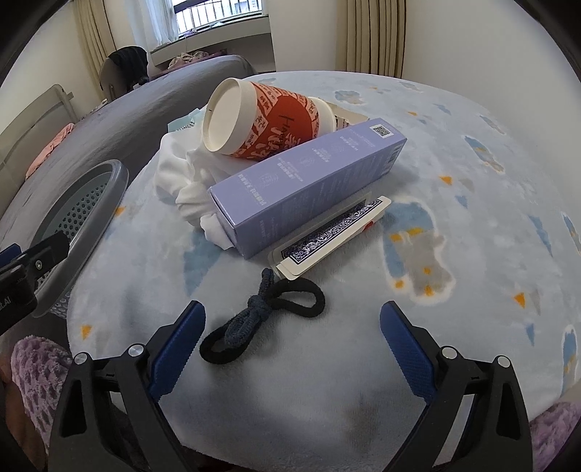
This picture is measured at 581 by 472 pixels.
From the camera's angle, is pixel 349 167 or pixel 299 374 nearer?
pixel 299 374

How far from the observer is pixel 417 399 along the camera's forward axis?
0.086 m

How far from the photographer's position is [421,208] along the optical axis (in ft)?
0.517

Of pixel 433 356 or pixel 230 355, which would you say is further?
pixel 230 355

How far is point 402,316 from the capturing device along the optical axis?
0.296ft

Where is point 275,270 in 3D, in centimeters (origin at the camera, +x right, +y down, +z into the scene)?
(-1.0, 1.4, 13.6)

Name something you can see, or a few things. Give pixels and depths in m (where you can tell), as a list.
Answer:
- long lilac box (309,185): 0.118 m
- counter (472,182): 0.174 m
- hair ties (265,316)
- bunched white cloth (182,174): 0.147 m

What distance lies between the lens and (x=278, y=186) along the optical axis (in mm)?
116

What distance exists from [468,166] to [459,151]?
0.114ft

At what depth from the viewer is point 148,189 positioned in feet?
0.666

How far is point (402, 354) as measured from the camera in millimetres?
81

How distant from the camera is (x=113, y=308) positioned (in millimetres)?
127

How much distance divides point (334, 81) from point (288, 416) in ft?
1.728

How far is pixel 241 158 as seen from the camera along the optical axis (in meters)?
0.143

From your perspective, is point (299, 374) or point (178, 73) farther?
point (178, 73)

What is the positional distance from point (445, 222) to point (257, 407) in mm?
184

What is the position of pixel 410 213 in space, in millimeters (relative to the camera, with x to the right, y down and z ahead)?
(92, -27, 156)

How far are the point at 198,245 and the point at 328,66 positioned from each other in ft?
6.554
